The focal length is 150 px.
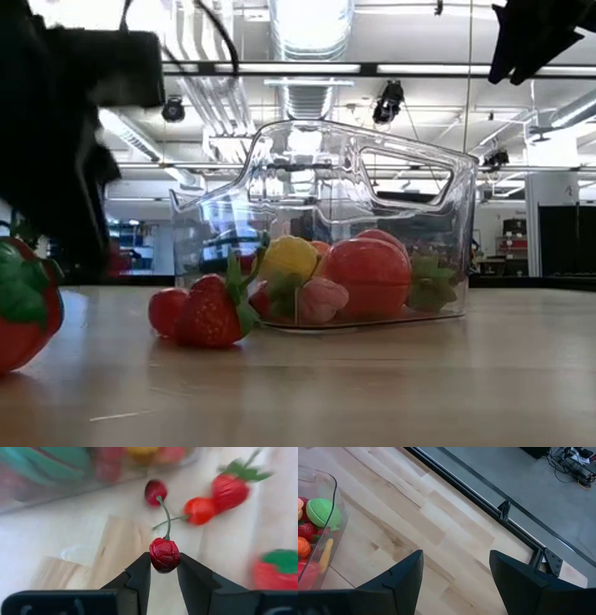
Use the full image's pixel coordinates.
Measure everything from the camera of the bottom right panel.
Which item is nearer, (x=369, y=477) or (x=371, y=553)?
(x=371, y=553)

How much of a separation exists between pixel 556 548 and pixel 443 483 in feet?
5.65

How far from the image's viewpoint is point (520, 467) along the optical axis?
211.7 cm

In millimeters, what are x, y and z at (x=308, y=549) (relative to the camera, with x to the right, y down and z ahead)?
(-245, 34, 268)

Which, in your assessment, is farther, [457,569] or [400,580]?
[457,569]

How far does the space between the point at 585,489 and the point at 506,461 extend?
1.33m

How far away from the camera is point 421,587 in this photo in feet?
1.06

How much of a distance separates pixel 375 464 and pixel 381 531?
20.5 centimetres

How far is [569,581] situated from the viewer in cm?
42.9

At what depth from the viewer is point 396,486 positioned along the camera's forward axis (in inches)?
16.17

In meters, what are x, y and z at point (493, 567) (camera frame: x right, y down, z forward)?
(0.031, 0.025, 0.100)

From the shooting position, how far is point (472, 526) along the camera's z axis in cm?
42.1

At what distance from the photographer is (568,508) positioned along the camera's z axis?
2.01 meters

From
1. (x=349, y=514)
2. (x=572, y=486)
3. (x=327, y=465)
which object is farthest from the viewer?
(x=572, y=486)

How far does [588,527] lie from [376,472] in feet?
8.34

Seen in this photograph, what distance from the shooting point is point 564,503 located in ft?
6.64

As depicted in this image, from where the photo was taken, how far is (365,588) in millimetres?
56
